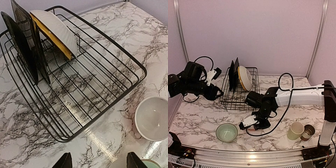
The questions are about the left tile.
### I need the offset from my fingertips to the yellow plate located at column 55, row 40 along my own left/right, up/down and forward/back axes. Roughly is fine.
10 cm to the left, then 9 cm up, then 23 cm forward

### Is it a move to the right to line the TCP up with the white bowl located at column 155, row 118?
Yes

### my fingertips and the dish rack located at column 88, row 86, less than 48 cm apart?
Yes

### how far ahead of the gripper tips is the white bowl located at column 155, row 118 along its axis
Roughly is fine.
22 cm

